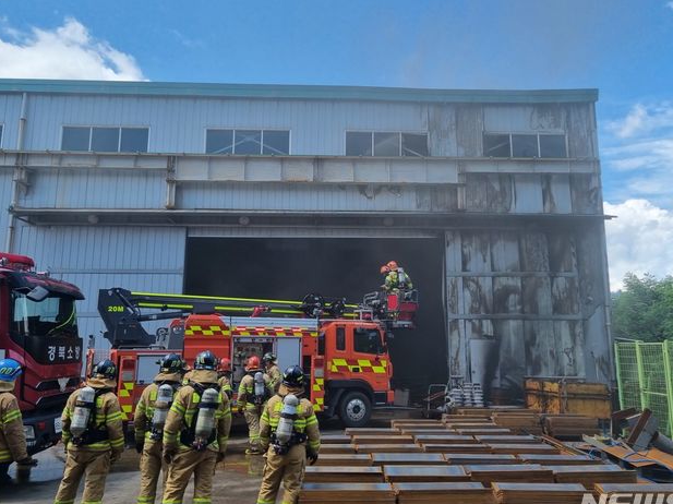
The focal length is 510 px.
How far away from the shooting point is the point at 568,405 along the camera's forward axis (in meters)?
11.5

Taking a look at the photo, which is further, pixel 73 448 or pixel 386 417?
pixel 386 417

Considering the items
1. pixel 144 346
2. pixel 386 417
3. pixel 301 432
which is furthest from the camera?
pixel 386 417

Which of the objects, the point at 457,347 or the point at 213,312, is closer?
the point at 213,312

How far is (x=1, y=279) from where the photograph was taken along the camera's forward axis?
700 cm

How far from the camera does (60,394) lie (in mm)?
7629

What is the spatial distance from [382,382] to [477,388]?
3.31 meters

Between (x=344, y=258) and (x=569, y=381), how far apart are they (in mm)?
9119

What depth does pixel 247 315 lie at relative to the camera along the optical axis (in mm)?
12853

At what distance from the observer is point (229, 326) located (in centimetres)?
1129

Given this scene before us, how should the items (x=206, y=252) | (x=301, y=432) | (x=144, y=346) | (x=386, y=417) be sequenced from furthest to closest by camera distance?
(x=206, y=252)
(x=386, y=417)
(x=144, y=346)
(x=301, y=432)

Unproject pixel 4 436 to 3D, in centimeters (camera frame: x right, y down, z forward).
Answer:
(-329, 183, 520)

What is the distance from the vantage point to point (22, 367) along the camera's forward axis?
694 cm

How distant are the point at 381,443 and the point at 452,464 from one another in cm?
141

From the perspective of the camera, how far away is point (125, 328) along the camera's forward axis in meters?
11.8

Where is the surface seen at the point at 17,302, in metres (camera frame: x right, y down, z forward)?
(-4.39, 0.70, 7.17)

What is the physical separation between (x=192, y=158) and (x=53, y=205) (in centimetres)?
407

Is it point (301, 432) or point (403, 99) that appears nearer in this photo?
point (301, 432)

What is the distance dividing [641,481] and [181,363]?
5.50 m

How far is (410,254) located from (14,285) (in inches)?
533

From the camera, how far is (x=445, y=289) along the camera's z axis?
15365 mm

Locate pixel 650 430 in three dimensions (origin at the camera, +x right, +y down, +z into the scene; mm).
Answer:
(4617, 2617, 7423)

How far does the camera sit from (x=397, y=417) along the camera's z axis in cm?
1413
